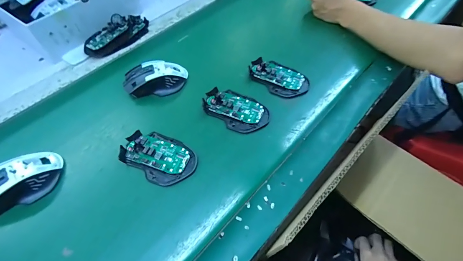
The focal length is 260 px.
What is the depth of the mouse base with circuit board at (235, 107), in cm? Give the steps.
Opposite edges: (202, 98), (268, 123)
Actual size ≈ 12.0 cm
Size in the image = √((268 - 202)² + (123 - 98)²) = 71 px
Depth = focal length · actual size / size in the image = 260 · 12.0 / 71 = 43.9 cm
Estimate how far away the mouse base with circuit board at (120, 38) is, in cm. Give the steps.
Opposite edges: (86, 55), (140, 15)
Actual size ≈ 14.3 cm
Size in the image = √((140 - 86)² + (55 - 15)²) = 67 px
Depth = focal length · actual size / size in the image = 260 · 14.3 / 67 = 55.5 cm
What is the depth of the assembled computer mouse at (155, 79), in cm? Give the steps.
Opposite edges: (123, 81), (188, 77)
Actual size ≈ 11.9 cm
Size in the image = √((188 - 123)² + (81 - 77)²) = 65 px
Depth = focal length · actual size / size in the image = 260 · 11.9 / 65 = 47.6 cm
